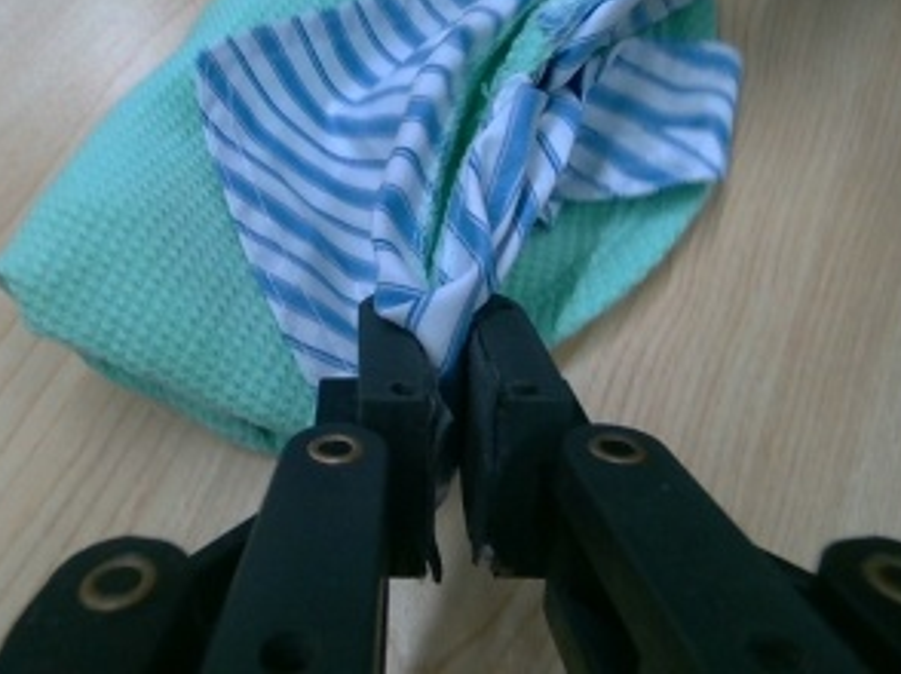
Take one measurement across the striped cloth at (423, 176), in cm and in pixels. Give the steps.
Actual span ≈ 9.9 cm
Opposite edges: (239, 233), (737, 80)
Apparent span = √((737 - 239)² + (233 - 80)²) = 521 px
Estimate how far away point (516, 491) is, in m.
0.077
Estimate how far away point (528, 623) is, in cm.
10.6
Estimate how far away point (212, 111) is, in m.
0.137
